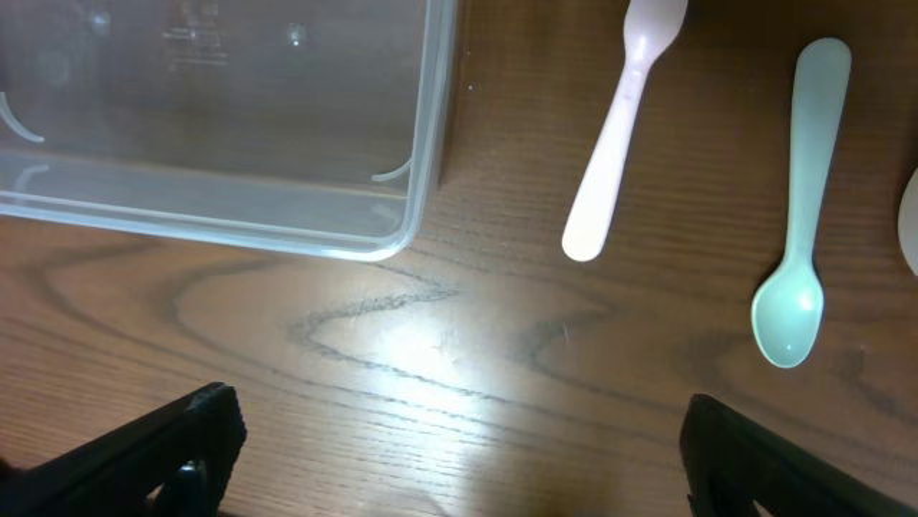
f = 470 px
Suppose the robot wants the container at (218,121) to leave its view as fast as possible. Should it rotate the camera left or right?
right
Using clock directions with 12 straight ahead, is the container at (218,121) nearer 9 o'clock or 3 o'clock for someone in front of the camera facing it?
3 o'clock
